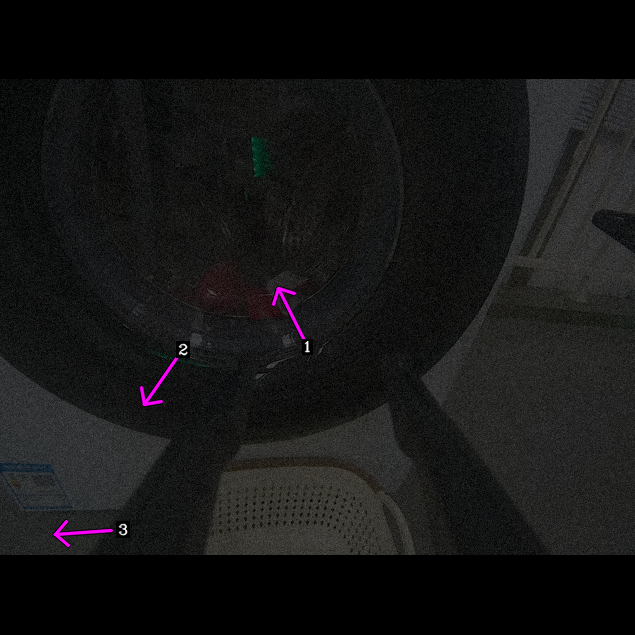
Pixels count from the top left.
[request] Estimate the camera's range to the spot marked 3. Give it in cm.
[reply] 44.5cm
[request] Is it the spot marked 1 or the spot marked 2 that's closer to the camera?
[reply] The spot marked 2
